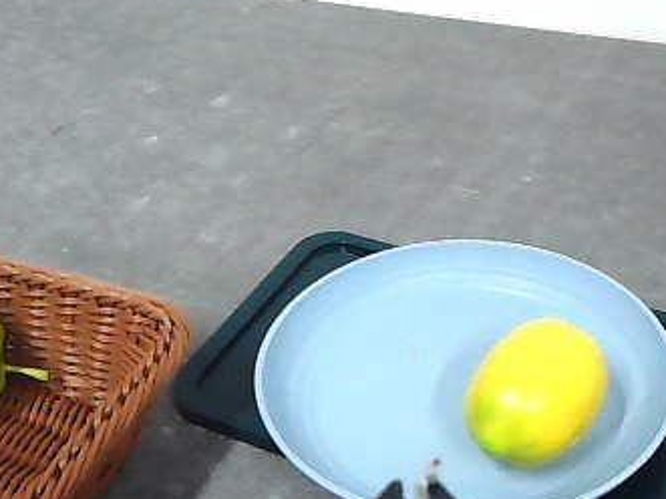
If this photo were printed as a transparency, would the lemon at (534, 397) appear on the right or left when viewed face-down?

Left.

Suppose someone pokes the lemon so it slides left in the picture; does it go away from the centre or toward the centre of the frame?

Toward the centre.

